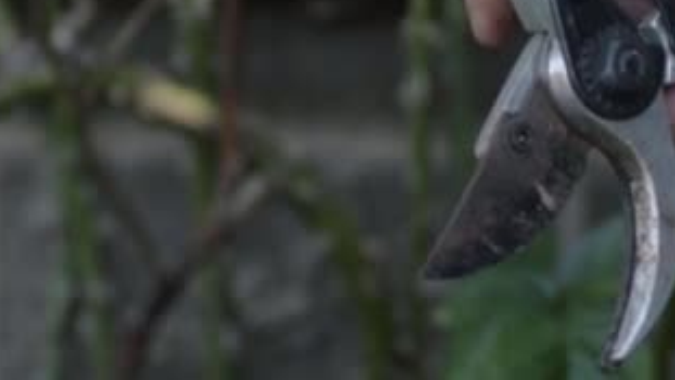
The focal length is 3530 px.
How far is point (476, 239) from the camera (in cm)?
93.8
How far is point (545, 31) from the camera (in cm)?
91.1
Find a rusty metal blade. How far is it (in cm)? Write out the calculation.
Pixel: (511, 181)
Opposite edges: (459, 276), (543, 48)
Apparent size = √((543 - 459)² + (276 - 48)²) = 243 px
Physical size ≈ 6.4 cm
Distance = focal length × physical size / apparent size = 3530 × 6.4 / 243 = 93.0 cm
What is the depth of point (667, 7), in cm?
92.6
